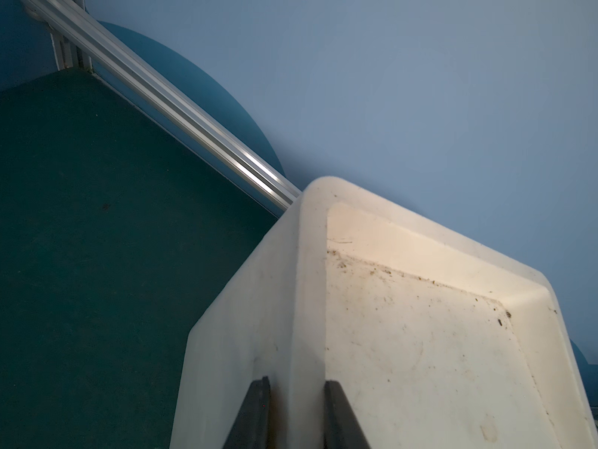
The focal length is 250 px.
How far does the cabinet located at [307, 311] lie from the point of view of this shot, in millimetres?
91 mm
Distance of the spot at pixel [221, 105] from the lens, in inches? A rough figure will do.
15 in
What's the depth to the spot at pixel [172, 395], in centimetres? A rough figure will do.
26 cm
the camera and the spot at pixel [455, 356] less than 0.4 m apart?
yep
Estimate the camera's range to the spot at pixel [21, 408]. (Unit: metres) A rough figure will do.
0.21 m
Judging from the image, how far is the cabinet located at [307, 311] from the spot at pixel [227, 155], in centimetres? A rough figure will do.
33 cm
